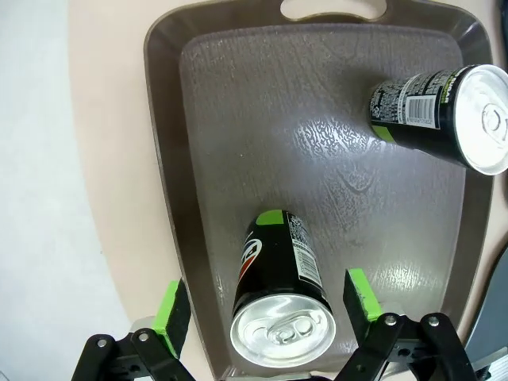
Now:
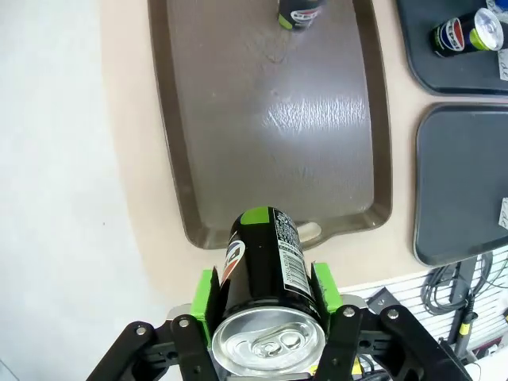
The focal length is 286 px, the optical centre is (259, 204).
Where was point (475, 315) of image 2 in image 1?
[489, 375]
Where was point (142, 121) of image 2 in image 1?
[151, 258]
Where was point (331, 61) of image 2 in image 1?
[428, 189]
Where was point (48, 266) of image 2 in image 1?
[51, 365]
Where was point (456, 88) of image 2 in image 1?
out of view
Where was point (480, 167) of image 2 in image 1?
out of view
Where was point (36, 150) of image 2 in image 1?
[13, 258]
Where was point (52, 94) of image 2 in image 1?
[19, 194]
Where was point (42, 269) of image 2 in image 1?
[44, 365]
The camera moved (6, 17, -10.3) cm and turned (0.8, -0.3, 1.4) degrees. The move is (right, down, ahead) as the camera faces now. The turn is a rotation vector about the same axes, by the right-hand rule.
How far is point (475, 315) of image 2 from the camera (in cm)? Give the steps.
In image 1: (489, 375)
Lens distortion: too large to triangulate
Depth by eye ≈ 62.5 cm
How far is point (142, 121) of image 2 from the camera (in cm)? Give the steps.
In image 1: (151, 258)
Lens distortion: too large to triangulate
Depth by eye ≈ 35.5 cm
